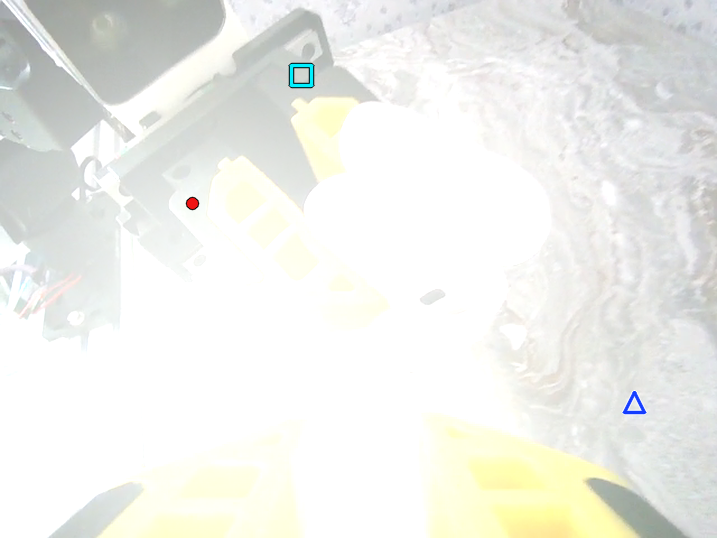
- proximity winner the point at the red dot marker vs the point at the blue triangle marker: the point at the red dot marker
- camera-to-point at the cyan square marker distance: 5.6 inches
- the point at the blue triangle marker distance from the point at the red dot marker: 12.0 inches
